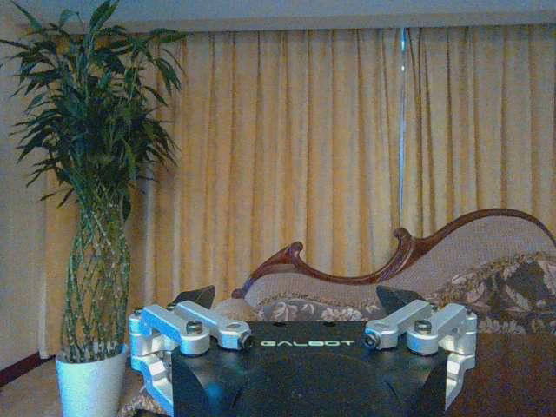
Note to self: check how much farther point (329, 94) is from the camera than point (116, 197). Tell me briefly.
Point (329, 94) is 1.9 ft farther back.
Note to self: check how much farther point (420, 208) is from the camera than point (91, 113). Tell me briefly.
Point (420, 208) is 2.2 ft farther back.
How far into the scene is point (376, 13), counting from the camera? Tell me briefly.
Depth: 6.9 ft.
